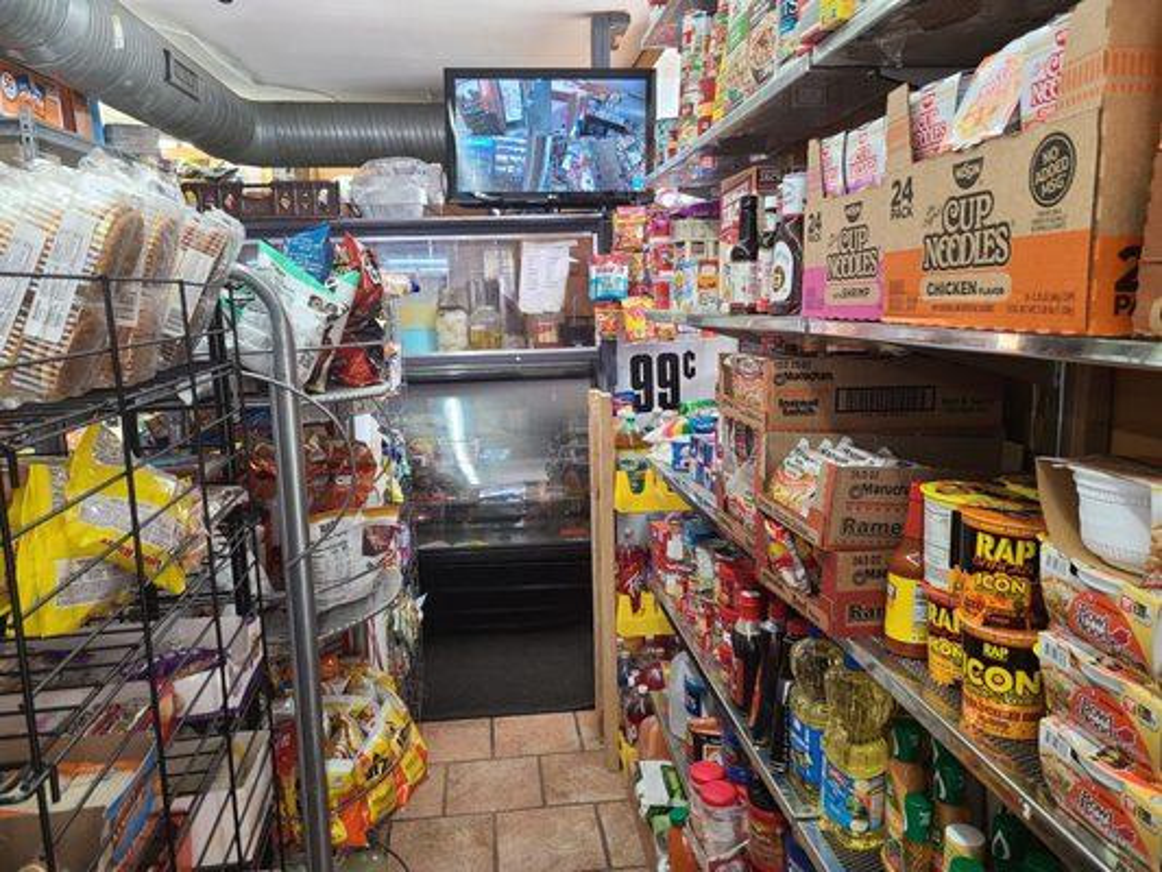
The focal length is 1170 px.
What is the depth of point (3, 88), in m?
2.854
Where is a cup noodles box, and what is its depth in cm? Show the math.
Location: (842, 238)
Opposite edges: (833, 138), (846, 317)
Apparent span = sqrt((846 - 833)**2 + (317 - 138)**2) = 179 px
Real span ~ 23.0 cm
Distance = focal length * real span / apparent span = 1170 * 23.0 / 179 = 150.3 cm
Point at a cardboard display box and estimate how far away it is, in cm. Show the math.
Location: (864, 397)
Opposite edges: (718, 393), (1003, 400)
Apparent span = sqrt((1003 - 718)**2 + (400 - 393)**2) = 285 px
Real span ~ 41.8 cm
Distance = focal length * real span / apparent span = 1170 * 41.8 / 285 = 171.6 cm
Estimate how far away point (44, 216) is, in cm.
114.0
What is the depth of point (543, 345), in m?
3.683
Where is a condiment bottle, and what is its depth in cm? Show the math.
Location: (908, 587)
Opposite edges: (905, 655), (914, 482)
Apparent span = sqrt((914 - 905)**2 + (655 - 482)**2) = 173 px
Real span ~ 21.0 cm
Distance = focal length * real span / apparent span = 1170 * 21.0 / 173 = 142.0 cm
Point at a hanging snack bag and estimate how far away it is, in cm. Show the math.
Location: (116, 517)
Opposite edges: (75, 452), (190, 570)
Apparent span = sqrt((190 - 75)**2 + (570 - 452)**2) = 165 px
Real span ~ 19.3 cm
Distance = focal length * real span / apparent span = 1170 * 19.3 / 165 = 136.9 cm
